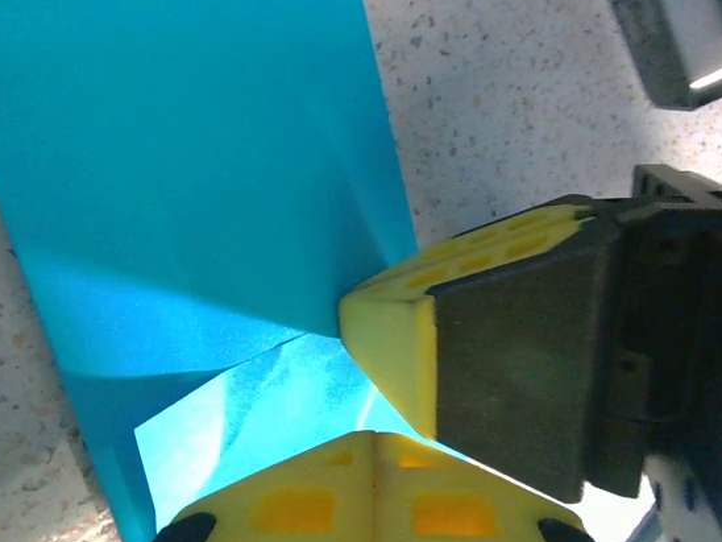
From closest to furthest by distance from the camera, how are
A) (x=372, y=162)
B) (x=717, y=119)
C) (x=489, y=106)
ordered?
(x=372, y=162) < (x=489, y=106) < (x=717, y=119)

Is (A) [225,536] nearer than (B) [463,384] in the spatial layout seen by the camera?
Yes

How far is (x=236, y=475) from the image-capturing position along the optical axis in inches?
4.86

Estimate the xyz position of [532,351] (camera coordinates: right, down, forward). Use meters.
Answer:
(0.034, 0.016, 0.100)

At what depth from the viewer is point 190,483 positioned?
0.117 m

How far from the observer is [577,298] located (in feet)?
0.309

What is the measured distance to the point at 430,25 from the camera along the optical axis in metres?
0.158

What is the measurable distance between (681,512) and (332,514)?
73 millimetres

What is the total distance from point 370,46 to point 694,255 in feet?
0.324

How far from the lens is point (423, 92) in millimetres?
157

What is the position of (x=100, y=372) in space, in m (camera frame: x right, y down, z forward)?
(-0.054, 0.021, 0.106)

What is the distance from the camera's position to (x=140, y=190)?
11.0cm

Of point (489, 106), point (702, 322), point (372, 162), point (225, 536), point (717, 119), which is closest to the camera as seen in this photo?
point (225, 536)

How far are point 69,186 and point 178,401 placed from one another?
0.167 feet

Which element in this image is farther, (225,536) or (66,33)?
(66,33)

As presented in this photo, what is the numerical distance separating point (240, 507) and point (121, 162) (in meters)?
0.076

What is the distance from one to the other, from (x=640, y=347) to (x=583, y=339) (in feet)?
0.048

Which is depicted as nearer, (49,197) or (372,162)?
(49,197)

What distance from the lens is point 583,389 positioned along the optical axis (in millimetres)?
99

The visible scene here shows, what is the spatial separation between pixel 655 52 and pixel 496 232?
51 millimetres

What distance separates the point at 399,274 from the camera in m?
0.131

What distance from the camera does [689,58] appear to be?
0.094m

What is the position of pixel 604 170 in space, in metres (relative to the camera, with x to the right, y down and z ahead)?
(0.104, -0.043, 0.217)
